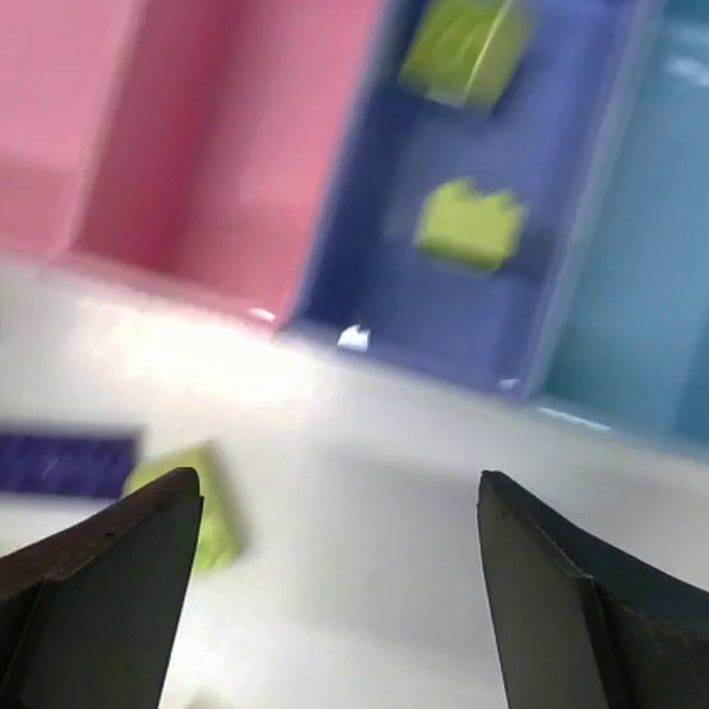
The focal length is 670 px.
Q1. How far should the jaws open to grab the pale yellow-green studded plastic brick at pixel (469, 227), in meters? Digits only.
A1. 0.023

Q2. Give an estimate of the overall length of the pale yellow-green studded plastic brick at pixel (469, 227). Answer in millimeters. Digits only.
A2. 35

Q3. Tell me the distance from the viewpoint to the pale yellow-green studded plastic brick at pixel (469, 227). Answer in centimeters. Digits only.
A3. 23.1

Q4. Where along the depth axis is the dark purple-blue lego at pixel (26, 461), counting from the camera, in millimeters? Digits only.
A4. 269

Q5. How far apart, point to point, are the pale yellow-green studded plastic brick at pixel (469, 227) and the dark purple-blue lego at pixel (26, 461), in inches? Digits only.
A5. 7.8

